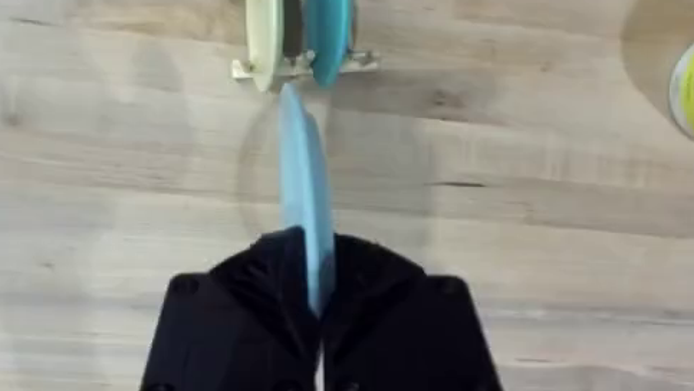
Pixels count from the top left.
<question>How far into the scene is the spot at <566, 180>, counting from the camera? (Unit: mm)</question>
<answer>520 millimeters</answer>
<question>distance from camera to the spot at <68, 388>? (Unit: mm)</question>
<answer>475 millimeters</answer>
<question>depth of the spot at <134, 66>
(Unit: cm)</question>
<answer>44.9 centimeters</answer>
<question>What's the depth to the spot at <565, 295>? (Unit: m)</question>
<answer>0.535 meters</answer>
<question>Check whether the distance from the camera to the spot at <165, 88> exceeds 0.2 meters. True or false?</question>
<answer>true</answer>
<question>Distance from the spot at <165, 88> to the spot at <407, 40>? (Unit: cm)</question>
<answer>21.9 centimeters</answer>
